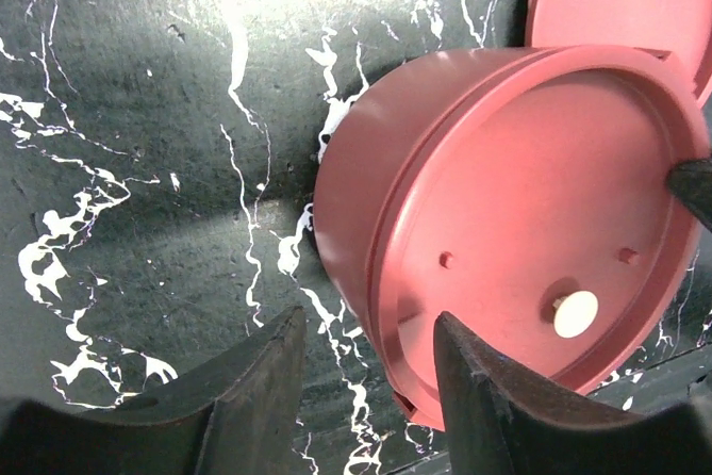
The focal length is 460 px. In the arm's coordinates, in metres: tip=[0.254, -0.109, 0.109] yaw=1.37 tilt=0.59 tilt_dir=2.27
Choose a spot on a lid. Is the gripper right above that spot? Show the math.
Lid: pixel (682, 27)
Spot straight below the gripper: (367, 314)
Gap right in the image: about 0.232 m
Gap up in the image: about 0.092 m
Image right, in the arm's axes = (cos(yaw), sin(yaw)) = (cos(1.37), sin(1.37)) = (0.199, 0.980)
Image up, in the arm's axes = (-sin(yaw), cos(yaw)) = (-0.980, 0.199)
Move = gap right * image right + gap up * image up = 0.232 * (0.199, 0.980) + 0.092 * (-0.980, 0.199) = (-0.044, 0.246) m
Target = tip + move = (0.254, -0.109) + (-0.044, 0.246) = (0.210, 0.137) m
Length of the move = sqrt((-0.044)^2 + 0.246^2) = 0.250 m
Lined up (within 0.02 m)? 0.250 >= 0.02, so no
